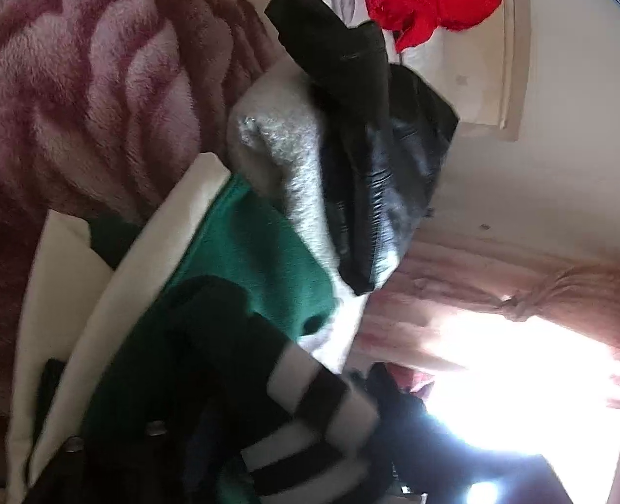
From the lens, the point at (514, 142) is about 133.6 centimetres away.
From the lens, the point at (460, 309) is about 147.4 centimetres away.
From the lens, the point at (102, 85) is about 12.9 centimetres away.
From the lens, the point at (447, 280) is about 151.4 centimetres away.
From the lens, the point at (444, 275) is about 154.2 centimetres away.
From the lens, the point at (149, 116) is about 16.9 centimetres away.
